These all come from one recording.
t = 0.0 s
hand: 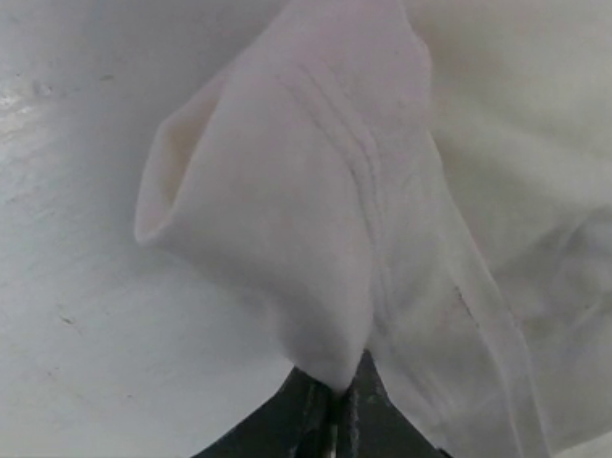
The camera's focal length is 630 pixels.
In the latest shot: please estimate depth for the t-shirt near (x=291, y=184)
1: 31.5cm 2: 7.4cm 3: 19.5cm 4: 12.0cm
4

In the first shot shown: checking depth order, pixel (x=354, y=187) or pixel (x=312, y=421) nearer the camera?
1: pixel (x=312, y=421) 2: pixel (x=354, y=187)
1

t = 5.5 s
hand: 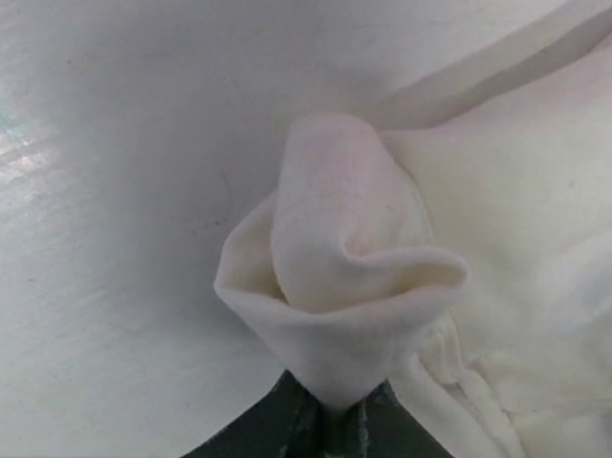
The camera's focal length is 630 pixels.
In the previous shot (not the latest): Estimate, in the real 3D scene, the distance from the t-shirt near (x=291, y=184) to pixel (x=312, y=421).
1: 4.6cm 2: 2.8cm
1

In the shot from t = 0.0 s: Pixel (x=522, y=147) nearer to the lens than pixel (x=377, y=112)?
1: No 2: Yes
1

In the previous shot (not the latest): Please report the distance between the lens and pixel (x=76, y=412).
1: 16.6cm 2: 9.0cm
1

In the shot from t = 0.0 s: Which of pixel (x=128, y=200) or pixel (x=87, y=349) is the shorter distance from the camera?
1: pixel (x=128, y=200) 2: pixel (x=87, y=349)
1

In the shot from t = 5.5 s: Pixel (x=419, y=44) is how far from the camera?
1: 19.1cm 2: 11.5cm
2

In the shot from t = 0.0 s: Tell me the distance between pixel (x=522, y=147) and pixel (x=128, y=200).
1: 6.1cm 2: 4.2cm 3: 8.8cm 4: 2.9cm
3

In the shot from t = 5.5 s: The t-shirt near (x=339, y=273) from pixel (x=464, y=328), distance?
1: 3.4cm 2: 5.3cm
2

